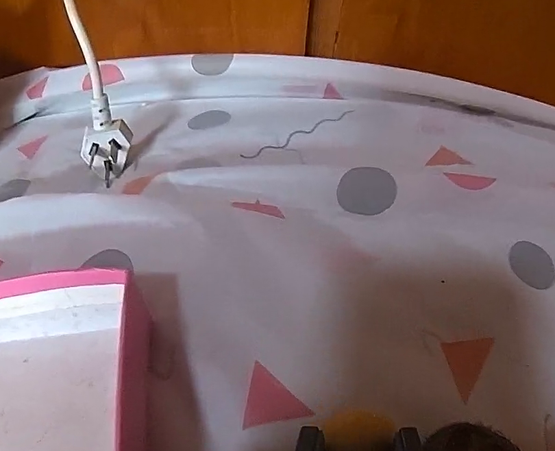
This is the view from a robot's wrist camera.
1. How far does pixel 277,387 sit from the small yellow-brown fruit at 360,444? Give it in cm.
4.1
2. How far does pixel 410,131 sit from pixel 164,20? Give it in cm.
21.8
3. How far does the pink tray at 130,372 sit from the tablecloth at 360,276? Give it in cm.
10.6
